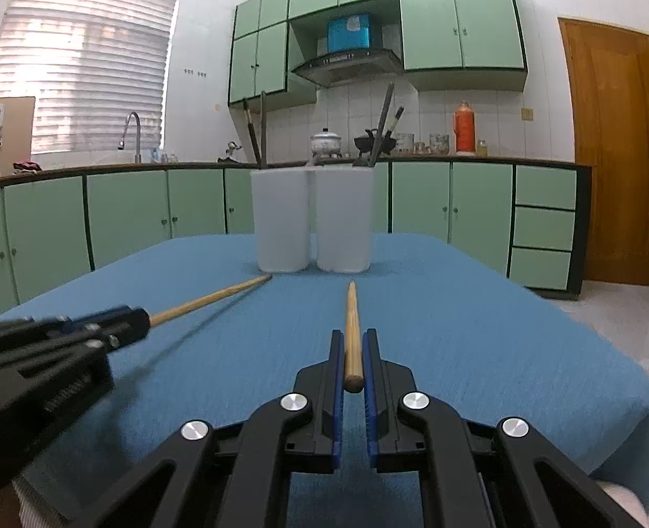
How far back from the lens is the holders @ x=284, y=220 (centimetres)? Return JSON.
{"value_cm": 38.1}
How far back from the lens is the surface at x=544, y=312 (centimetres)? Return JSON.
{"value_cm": 22.7}
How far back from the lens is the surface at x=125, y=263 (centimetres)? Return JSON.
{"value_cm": 44.5}
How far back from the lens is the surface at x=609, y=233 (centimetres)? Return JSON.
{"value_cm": 165.3}
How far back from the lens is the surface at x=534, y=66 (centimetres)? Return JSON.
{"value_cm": 164.7}
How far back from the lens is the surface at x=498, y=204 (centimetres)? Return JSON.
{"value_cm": 158.4}
